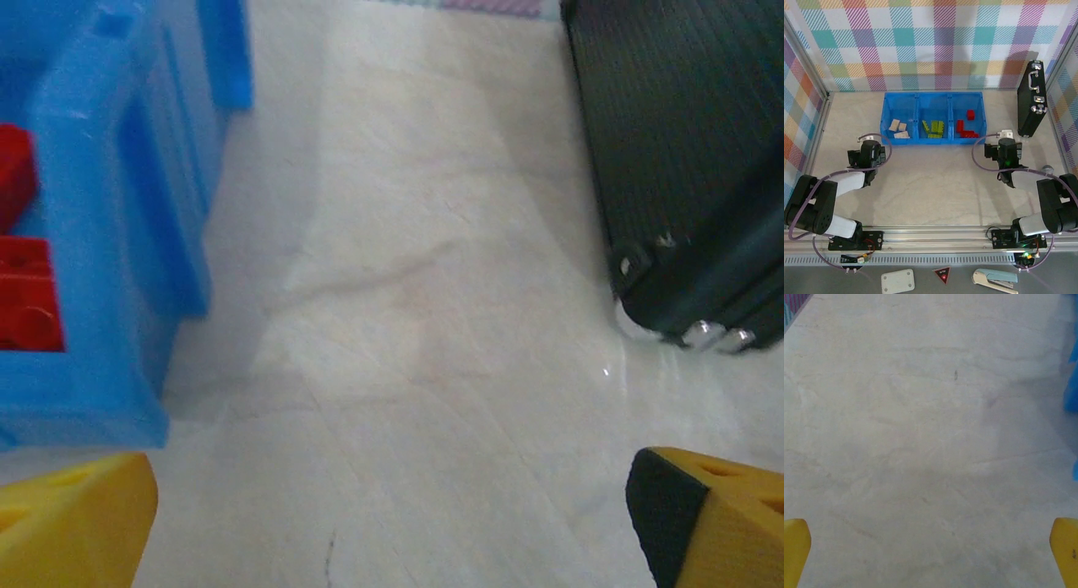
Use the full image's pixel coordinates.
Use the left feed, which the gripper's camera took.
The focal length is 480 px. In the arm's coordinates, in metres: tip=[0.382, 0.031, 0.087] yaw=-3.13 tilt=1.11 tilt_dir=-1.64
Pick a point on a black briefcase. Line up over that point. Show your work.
Black briefcase: at (686, 160)
Going straight down, the gripper lands at: (360, 546)
Error right in the picture ≈ 0.109 m
Error up in the picture ≈ 0.116 m
Picture right, in the arm's axes = (cos(yaw), sin(yaw)) = (cos(-3.13), sin(-3.13)) = (-1.000, -0.012)
Picture up, in the arm's axes = (-sin(yaw), cos(yaw)) = (0.012, -1.000)
Move = error right × picture right + error up × picture up = 0.109 × (-1.000, -0.012) + 0.116 × (0.012, -1.000) = (-0.108, -0.117) m
Target = tip + move = (0.382, 0.031) + (-0.108, -0.117) = (0.274, -0.086) m
Distance to move = √((-0.108)² + (-0.117)²) = 0.159 m
Lined up already (within 0.02 m)? 0.159 ≥ 0.02, so no
